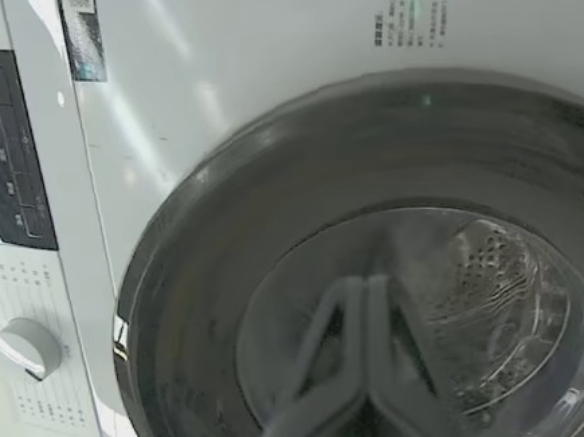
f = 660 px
> For point (238, 338) and point (517, 30), whose distance to the camera is larger?
point (238, 338)
> Depth check: is point (208, 325) in front of point (539, 107) from the camera's point of view? Write 1 for yes and 0 for no.
0
> Range to point (403, 244), in centimetres?
53.3
